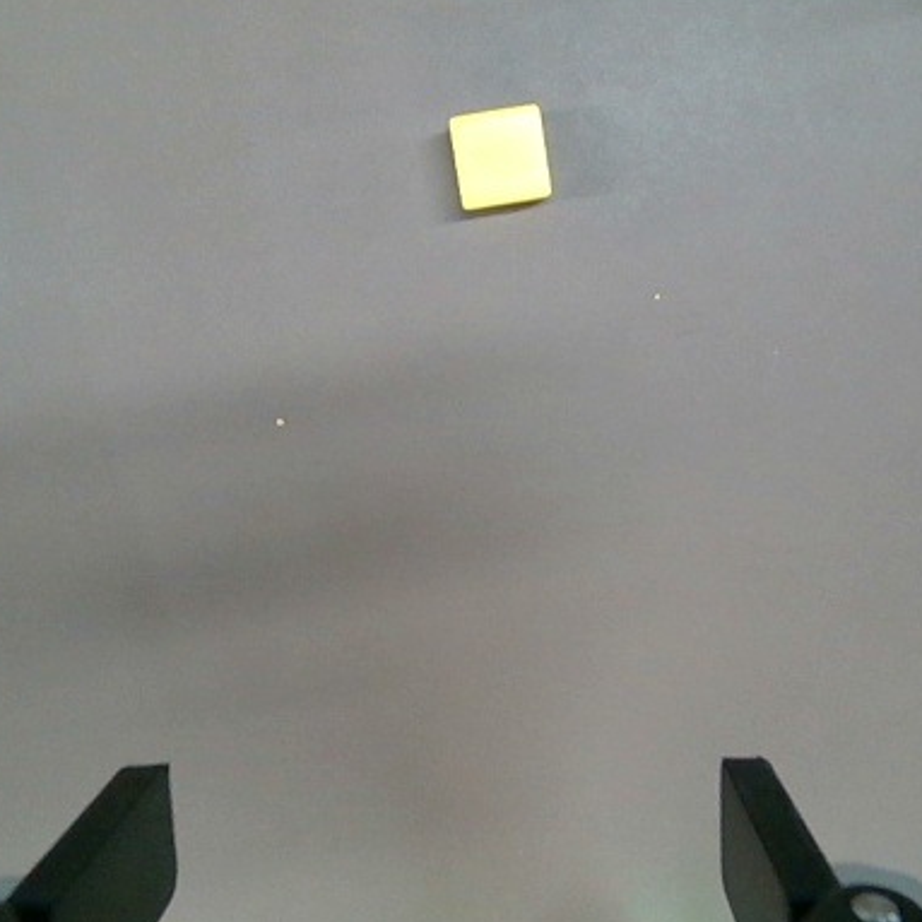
Gripper needs to face the block located at <499, 160>. What's the shift across and up/down? [inches]
right: 0.4 inches; up: 6.7 inches

How far does the TCP still need to travel forward to reach the level of the block located at <499, 160>? [inches]
14.4 inches

